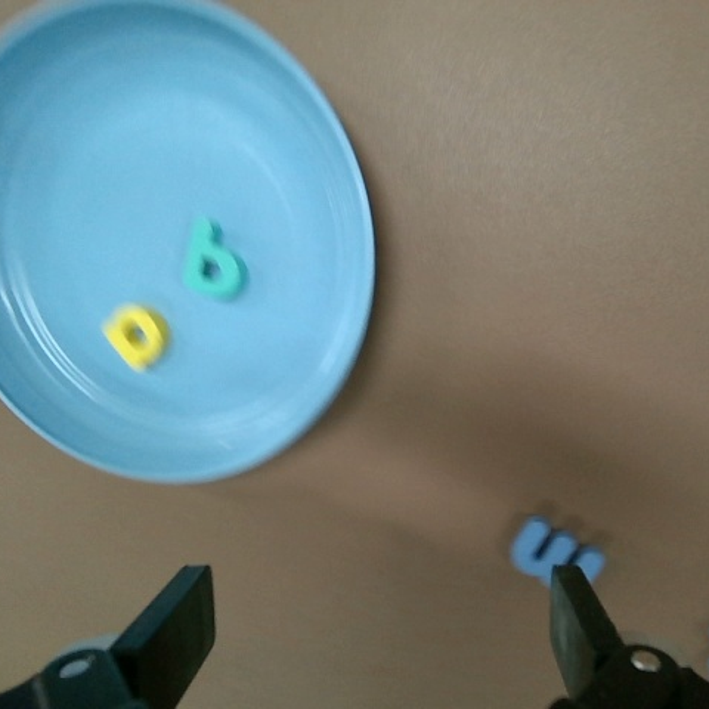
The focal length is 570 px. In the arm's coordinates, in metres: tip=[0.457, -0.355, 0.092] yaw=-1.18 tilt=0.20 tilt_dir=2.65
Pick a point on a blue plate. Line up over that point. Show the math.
Blue plate: pixel (114, 124)
Where the gripper would land: (430, 452)
Error right in the image: about -0.138 m
Error up in the image: about 0.146 m
Image right, in the arm's axes = (cos(yaw), sin(yaw)) = (cos(-1.18), sin(-1.18)) = (0.381, -0.925)
Image up, in the arm's axes = (-sin(yaw), cos(yaw)) = (0.925, 0.381)
Move = error right * image right + error up * image up = -0.138 * (0.381, -0.925) + 0.146 * (0.925, 0.381) = (0.082, 0.183) m
Goal = tip + move = (0.457, -0.355) + (0.082, 0.183) = (0.539, -0.172) m
Distance to move = sqrt(0.082^2 + 0.183^2) = 0.201 m
Lined up already (within 0.02 m)? 0.201 >= 0.02, so no
